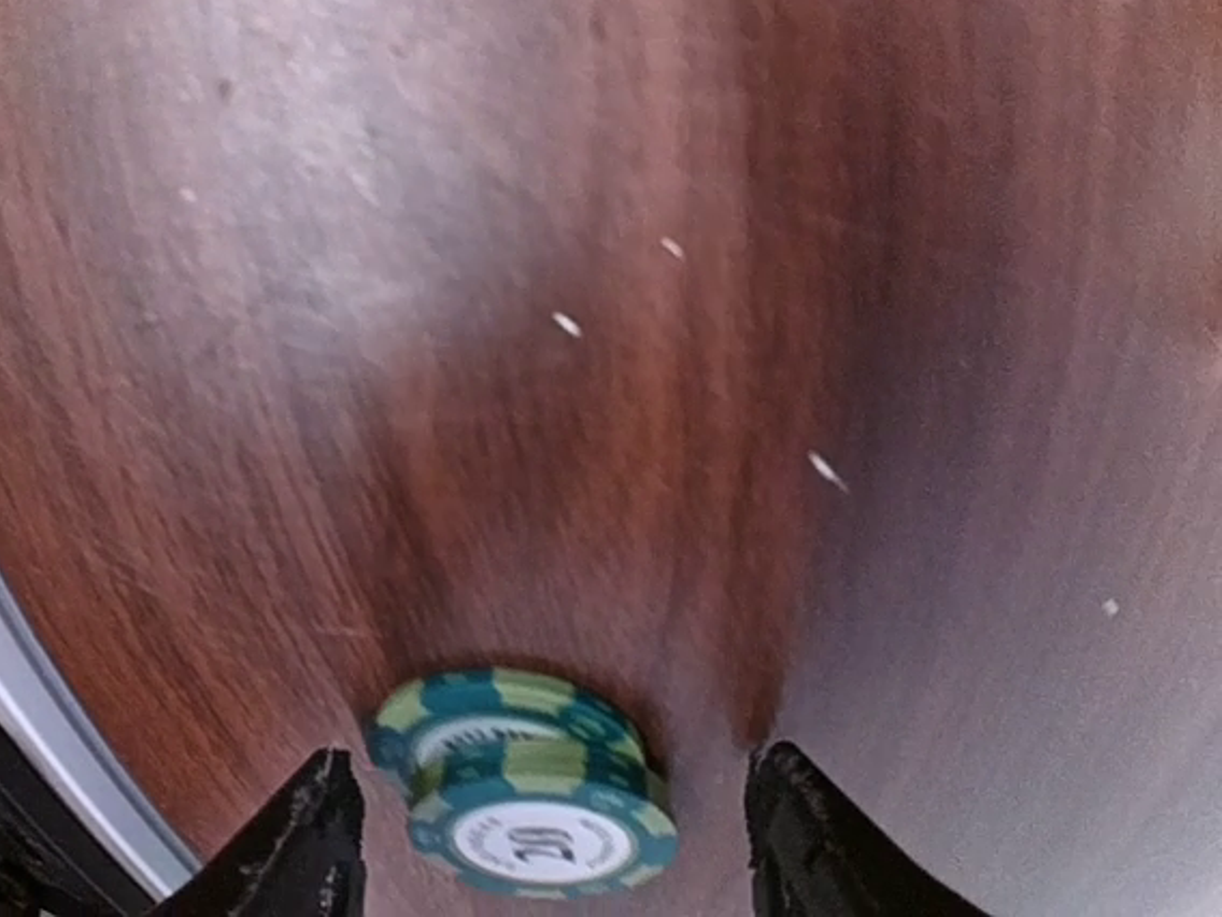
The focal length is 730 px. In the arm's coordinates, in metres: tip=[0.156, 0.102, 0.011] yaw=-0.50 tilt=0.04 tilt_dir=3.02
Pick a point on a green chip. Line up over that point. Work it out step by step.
Green chip: pixel (530, 819)
Where the gripper would land: (556, 786)
Offset right in the image ≈ -0.004 m
Offset up in the image ≈ 0.003 m
Image right, in the arm's axes = (cos(yaw), sin(yaw)) = (cos(-0.50), sin(-0.50)) = (0.878, -0.479)
Image up, in the arm's axes = (-sin(yaw), cos(yaw)) = (0.479, 0.878)
Move = offset right × image right + offset up × image up = -0.004 × (0.878, -0.479) + 0.003 × (0.479, 0.878) = (-0.002, 0.005) m
Target = tip + move = (0.156, 0.102) + (-0.002, 0.005) = (0.154, 0.107) m
Distance to move = √((-0.002)² + 0.005²) = 0.005 m
Lined up already (within 0.02 m)? 0.005 < 0.02, so yes
